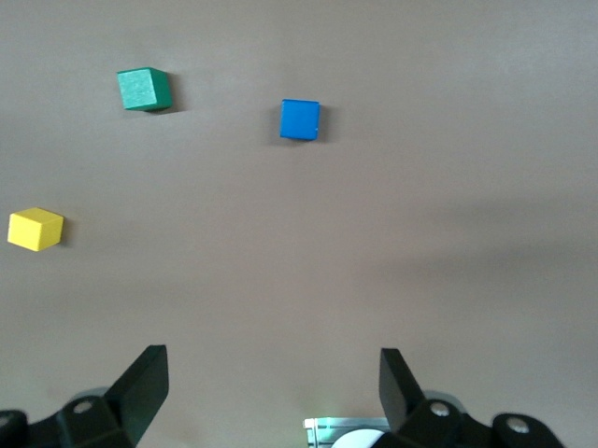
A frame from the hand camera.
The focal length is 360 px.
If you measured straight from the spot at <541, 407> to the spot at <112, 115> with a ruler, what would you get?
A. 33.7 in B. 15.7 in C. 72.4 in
A
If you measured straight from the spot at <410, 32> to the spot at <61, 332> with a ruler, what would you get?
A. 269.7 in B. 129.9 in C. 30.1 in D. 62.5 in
C
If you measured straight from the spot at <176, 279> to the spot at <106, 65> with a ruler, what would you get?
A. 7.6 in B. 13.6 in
B
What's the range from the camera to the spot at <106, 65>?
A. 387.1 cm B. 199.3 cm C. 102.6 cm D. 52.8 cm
D
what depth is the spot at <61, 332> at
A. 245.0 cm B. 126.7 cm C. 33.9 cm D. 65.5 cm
D
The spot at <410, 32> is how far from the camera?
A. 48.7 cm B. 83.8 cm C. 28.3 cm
A
